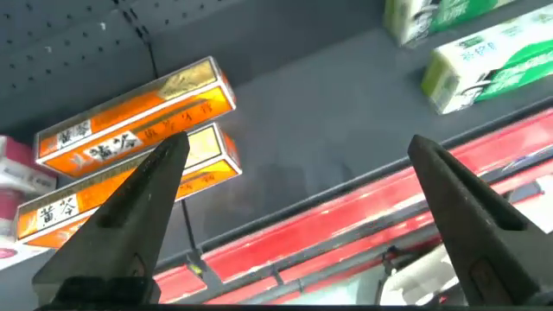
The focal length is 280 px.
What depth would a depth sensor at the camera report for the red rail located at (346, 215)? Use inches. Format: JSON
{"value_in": 10.2}

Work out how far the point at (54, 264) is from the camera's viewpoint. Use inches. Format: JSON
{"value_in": 2.7}

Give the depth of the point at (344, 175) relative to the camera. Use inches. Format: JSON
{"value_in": 10.0}

